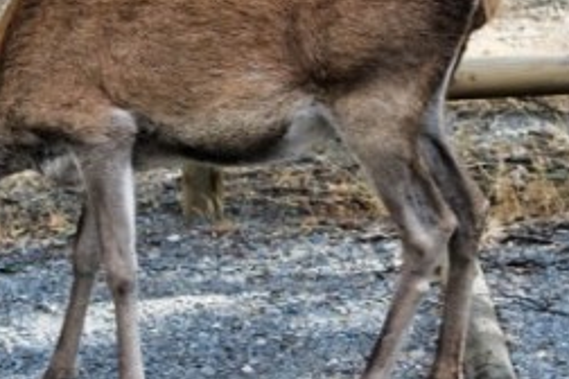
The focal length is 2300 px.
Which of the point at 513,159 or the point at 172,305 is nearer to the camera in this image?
the point at 172,305

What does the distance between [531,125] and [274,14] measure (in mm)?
2889

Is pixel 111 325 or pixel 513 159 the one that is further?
pixel 513 159

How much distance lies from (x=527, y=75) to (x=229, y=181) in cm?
120

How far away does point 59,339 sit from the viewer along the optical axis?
5.96 m

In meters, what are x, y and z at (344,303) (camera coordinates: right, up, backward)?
(0.17, -0.33, -6.65)

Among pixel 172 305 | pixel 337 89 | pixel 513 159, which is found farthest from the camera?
pixel 513 159

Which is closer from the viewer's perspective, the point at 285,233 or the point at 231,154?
the point at 231,154

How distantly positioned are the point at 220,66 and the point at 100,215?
1.55 feet

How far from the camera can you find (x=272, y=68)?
5646 millimetres

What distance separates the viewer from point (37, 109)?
18.8 feet

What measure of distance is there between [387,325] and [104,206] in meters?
0.75

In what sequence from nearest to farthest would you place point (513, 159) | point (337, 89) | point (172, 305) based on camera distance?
point (337, 89) → point (172, 305) → point (513, 159)

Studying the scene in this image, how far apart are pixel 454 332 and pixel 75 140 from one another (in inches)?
42.1

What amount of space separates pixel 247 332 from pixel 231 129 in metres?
0.94

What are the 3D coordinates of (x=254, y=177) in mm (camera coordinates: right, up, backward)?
(-105, 43, -7935)

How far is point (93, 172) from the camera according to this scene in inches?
223

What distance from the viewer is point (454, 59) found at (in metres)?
5.65

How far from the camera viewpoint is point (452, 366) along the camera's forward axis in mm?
5797

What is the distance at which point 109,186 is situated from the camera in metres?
5.65

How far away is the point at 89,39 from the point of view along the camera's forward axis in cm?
574

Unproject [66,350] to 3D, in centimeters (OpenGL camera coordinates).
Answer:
(-56, -42, -595)

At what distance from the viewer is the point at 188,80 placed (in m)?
5.68
